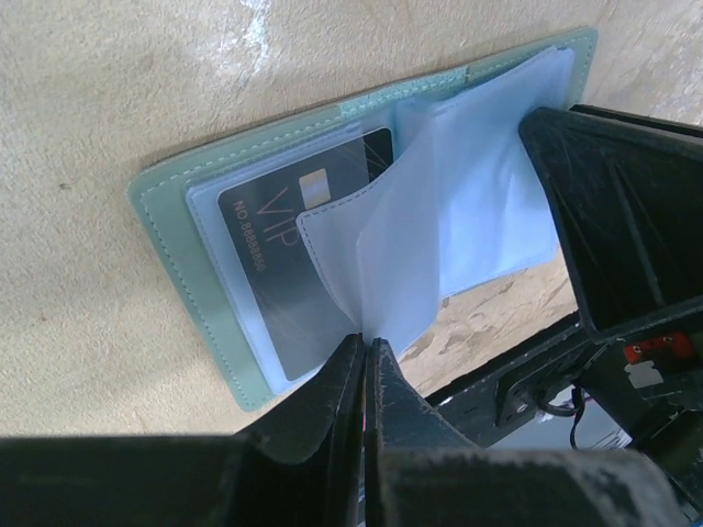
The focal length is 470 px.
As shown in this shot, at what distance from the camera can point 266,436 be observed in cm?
7.3

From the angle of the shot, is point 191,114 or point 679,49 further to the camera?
point 679,49

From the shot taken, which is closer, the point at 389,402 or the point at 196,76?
the point at 389,402

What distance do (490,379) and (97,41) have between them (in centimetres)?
28.8

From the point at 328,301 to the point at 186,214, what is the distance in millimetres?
65

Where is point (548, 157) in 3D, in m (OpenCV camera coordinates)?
(0.068, -0.036, 0.156)

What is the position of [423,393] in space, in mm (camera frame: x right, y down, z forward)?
(45, 80, 287)

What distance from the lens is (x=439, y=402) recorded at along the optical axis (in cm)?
30.0

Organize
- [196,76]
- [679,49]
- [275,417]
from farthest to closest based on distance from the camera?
[679,49] > [196,76] > [275,417]

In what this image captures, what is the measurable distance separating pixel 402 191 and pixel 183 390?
110 mm

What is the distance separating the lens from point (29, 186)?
112 mm

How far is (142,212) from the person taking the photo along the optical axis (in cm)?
12.7

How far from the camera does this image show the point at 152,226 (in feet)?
0.427

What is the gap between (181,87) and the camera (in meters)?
0.113

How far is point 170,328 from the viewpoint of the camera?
15.8 centimetres

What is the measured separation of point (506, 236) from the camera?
0.204m

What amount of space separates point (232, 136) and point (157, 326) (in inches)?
2.68
